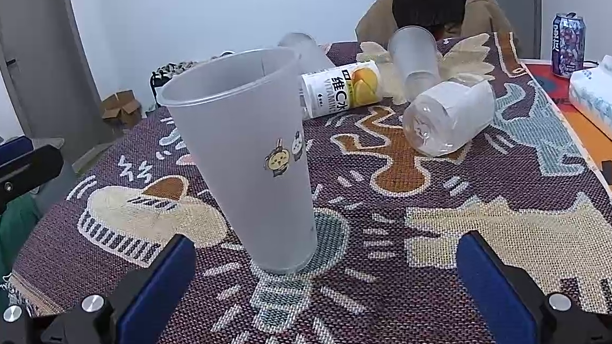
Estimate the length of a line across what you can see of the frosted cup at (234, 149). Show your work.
True size ~ 13.8 cm
Edges: (225, 55), (245, 248)
Size in the image = sqrt((245 - 225)**2 + (248 - 55)**2) = 194 px
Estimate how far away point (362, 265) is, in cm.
23.2
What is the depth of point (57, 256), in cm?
26.8
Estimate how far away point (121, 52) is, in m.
2.277
